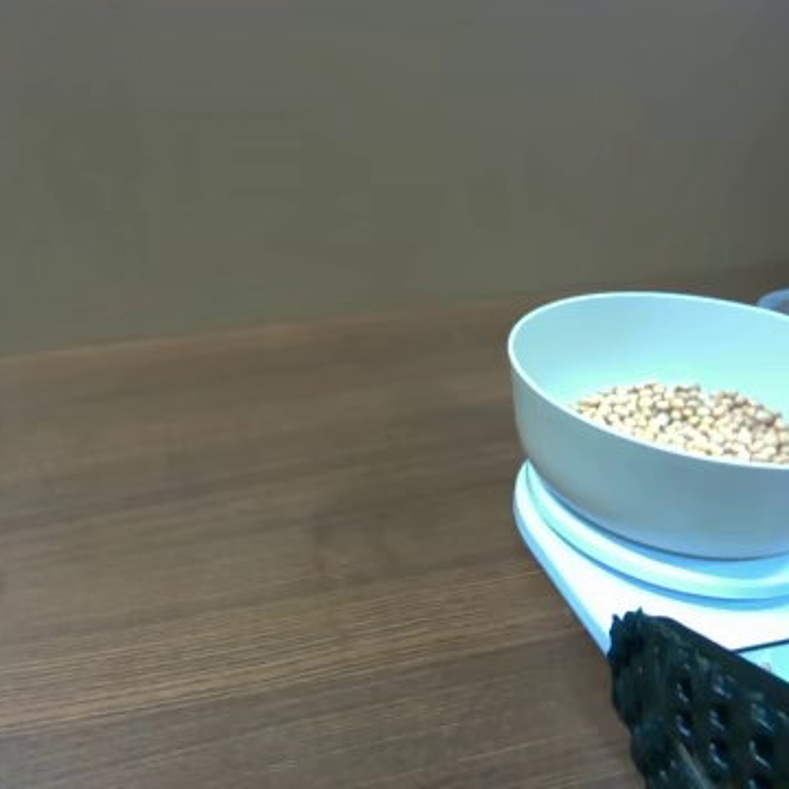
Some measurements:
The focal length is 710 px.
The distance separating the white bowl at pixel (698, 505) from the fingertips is 229 mm.
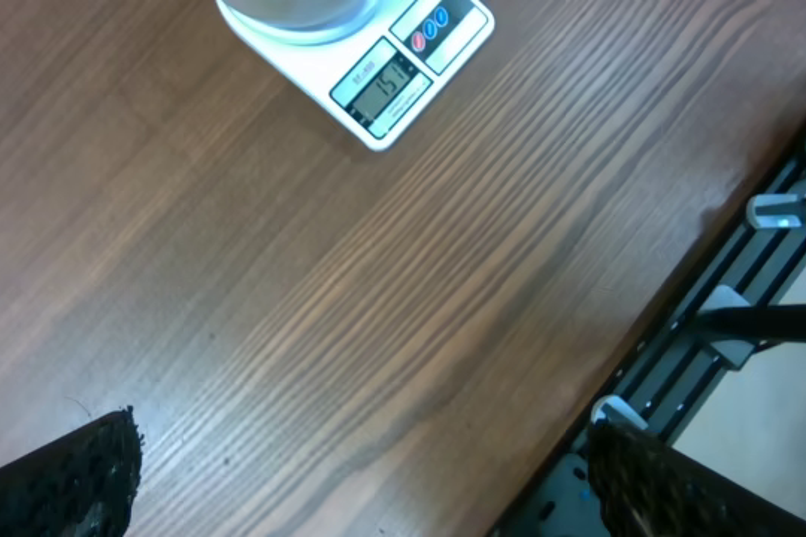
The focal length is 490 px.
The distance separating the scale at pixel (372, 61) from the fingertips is 345 mm.
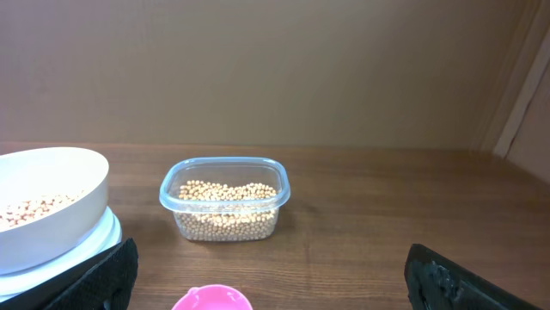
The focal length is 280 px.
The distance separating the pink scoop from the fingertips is 193 mm.
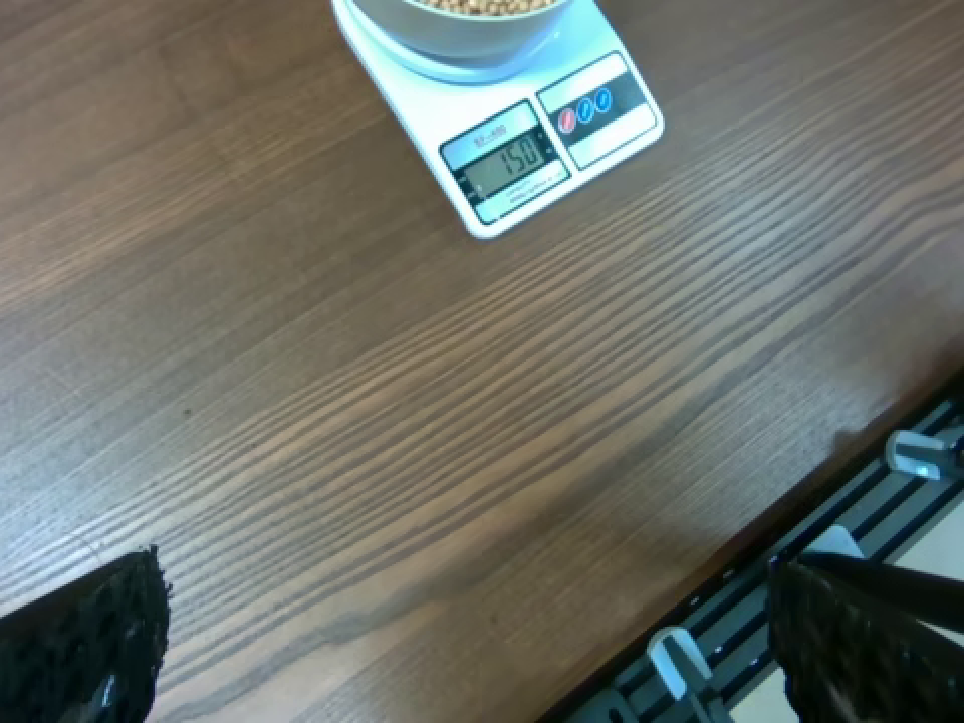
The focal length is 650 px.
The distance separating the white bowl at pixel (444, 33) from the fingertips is 302 mm.
